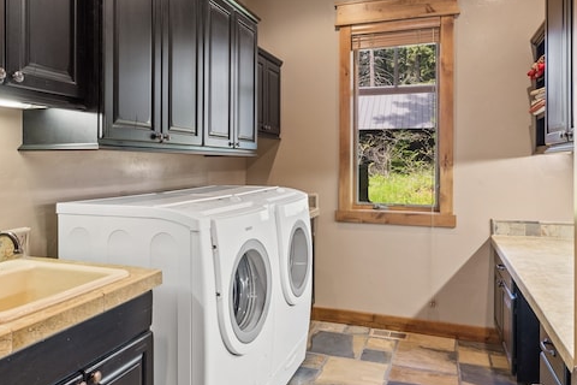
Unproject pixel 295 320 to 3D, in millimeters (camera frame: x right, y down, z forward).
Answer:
(37, 756, 2629)

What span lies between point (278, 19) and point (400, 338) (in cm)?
282

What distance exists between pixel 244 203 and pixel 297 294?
769mm

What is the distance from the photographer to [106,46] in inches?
68.0

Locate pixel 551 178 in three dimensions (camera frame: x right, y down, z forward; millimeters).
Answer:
(1891, -101, 3238)

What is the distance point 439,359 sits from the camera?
3094 mm

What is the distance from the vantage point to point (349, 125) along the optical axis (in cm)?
367

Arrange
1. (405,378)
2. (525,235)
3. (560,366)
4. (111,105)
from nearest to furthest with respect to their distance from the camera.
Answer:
(560,366), (111,105), (405,378), (525,235)

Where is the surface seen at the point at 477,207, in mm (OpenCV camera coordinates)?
(1443, 113, 3417)

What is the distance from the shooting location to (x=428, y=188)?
3583 mm

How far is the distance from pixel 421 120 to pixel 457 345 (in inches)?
68.4

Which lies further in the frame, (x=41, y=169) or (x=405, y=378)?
(x=405, y=378)

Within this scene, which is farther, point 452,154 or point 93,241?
point 452,154

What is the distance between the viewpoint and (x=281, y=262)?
93.3 inches

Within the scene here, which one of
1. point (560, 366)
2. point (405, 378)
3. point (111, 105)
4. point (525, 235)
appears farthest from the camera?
point (525, 235)

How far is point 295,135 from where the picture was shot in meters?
3.83

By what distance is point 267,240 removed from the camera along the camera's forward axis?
220cm

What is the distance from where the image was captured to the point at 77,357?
49.6 inches

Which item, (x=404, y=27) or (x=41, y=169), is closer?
(x=41, y=169)

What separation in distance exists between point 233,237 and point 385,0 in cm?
259

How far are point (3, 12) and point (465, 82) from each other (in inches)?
120

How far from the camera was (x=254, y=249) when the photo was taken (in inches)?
81.3

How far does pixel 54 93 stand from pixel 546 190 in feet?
10.5
